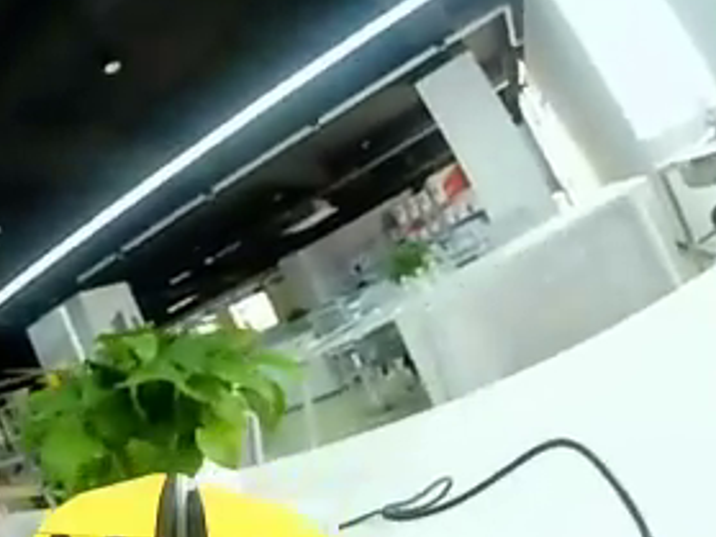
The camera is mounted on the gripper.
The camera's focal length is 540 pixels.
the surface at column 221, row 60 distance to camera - 3.22 m
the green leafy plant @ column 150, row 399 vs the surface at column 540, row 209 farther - The surface at column 540, row 209
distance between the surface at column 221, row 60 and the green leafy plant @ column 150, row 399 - 3.09 m
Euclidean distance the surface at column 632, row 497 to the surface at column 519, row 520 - 0.10 m
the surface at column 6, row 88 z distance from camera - 2.36 m
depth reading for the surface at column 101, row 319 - 4.98 m
